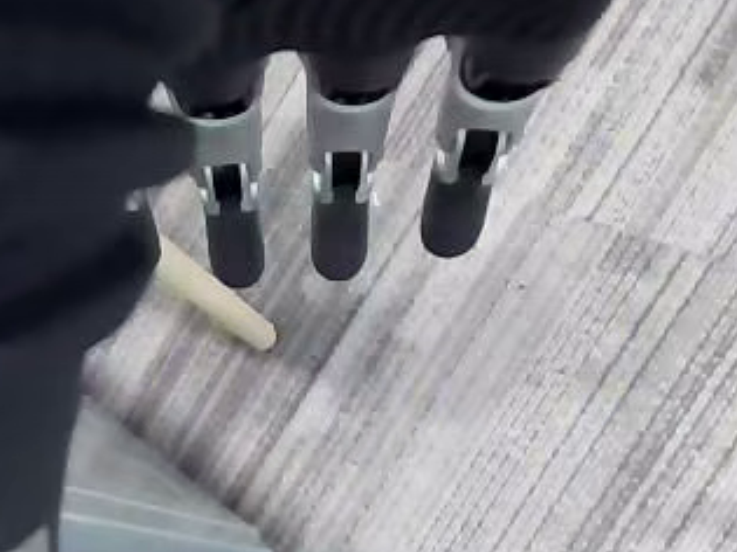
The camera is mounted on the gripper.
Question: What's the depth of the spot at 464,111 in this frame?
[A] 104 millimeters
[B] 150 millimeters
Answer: B

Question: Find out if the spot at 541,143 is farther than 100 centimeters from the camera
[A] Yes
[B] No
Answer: B

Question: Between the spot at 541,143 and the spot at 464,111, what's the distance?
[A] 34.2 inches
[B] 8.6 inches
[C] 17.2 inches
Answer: C

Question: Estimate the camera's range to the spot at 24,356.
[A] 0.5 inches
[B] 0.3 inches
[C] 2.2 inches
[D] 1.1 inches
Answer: C

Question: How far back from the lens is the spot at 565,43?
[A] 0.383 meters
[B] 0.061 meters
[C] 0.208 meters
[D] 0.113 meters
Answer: D

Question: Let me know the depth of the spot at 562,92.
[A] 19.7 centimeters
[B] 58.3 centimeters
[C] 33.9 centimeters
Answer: B

